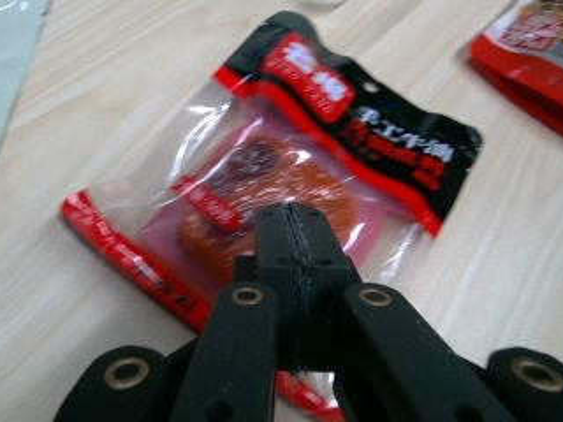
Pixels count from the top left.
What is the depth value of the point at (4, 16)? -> approx. 16.8 cm
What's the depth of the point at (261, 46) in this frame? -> approx. 16.7 cm
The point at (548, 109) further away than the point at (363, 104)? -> yes
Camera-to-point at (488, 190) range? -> approx. 18.4 cm
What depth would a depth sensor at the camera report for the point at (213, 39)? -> approx. 18.8 cm
